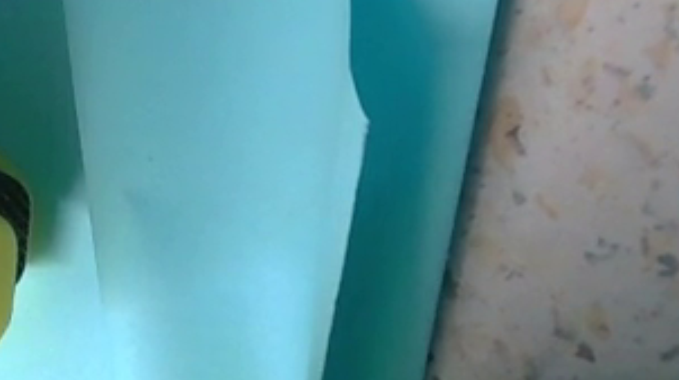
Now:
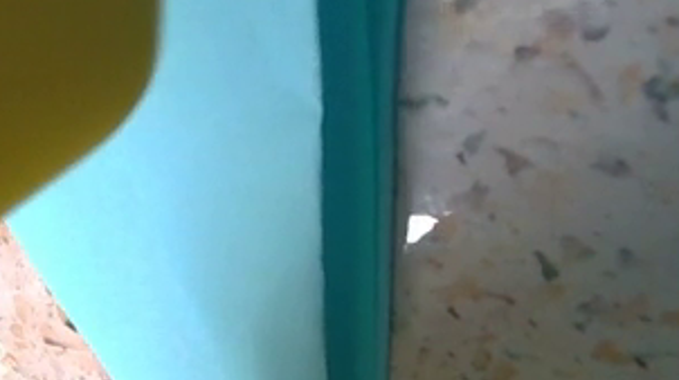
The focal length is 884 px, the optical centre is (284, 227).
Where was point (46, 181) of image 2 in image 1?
moved
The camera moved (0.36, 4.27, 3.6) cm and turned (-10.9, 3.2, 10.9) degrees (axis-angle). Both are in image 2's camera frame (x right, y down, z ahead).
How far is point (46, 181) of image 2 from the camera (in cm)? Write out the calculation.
In image 1: it moved, so can't triangulate
Depth: about 3.9 cm
